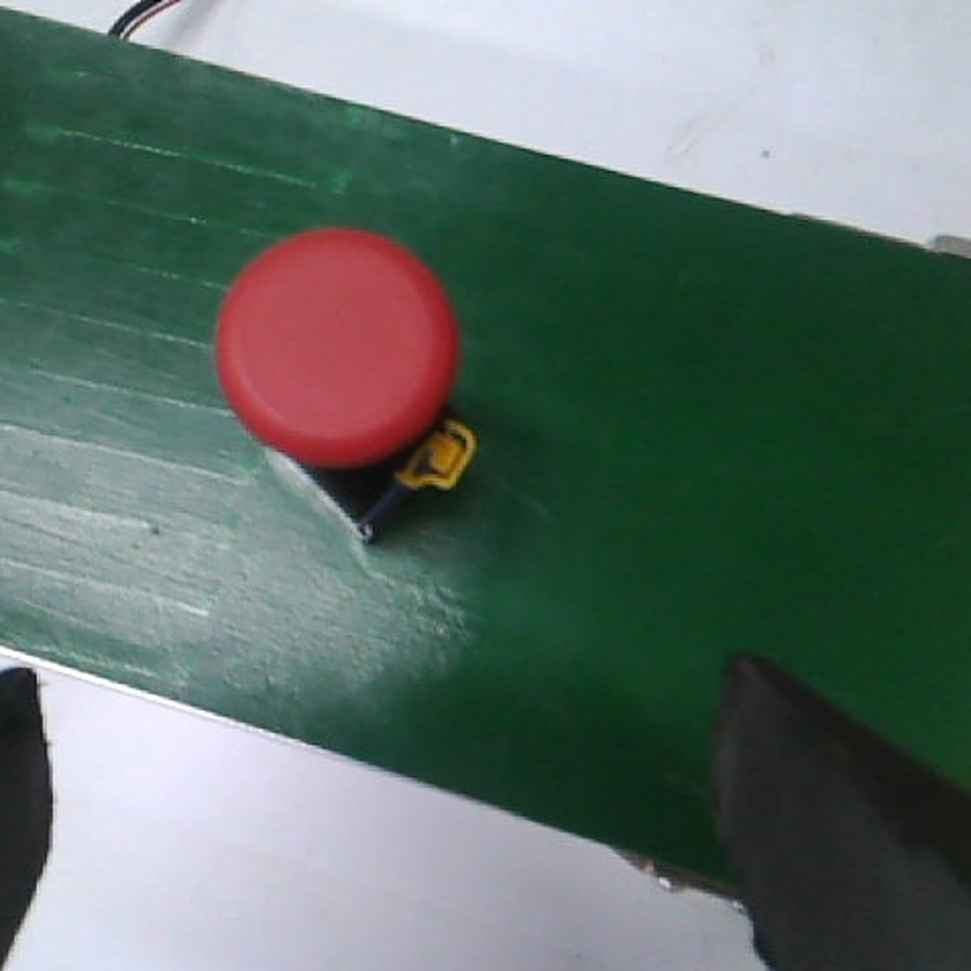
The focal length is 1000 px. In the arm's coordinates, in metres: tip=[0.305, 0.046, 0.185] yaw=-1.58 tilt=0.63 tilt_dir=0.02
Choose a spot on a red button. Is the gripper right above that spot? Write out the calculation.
Red button: pixel (336, 326)
Spot straight below the gripper: (412, 743)
Offset right in the image ≈ -0.010 m
Offset up in the image ≈ 0.063 m
Image right, in the arm's axes = (cos(yaw), sin(yaw)) = (cos(-1.58), sin(-1.58)) = (-0.009, -1.000)
Image up, in the arm's axes = (-sin(yaw), cos(yaw)) = (1.000, -0.009)
Move = offset right × image right + offset up × image up = -0.010 × (-0.009, -1.000) + 0.063 × (1.000, -0.009) = (0.063, 0.009) m
Target = tip + move = (0.305, 0.046) + (0.063, 0.009) = (0.368, 0.055) m
Distance to move = √(0.063² + 0.009²) = 0.064 m
Lined up (within 0.02 m)? 0.064 ≥ 0.02, so no
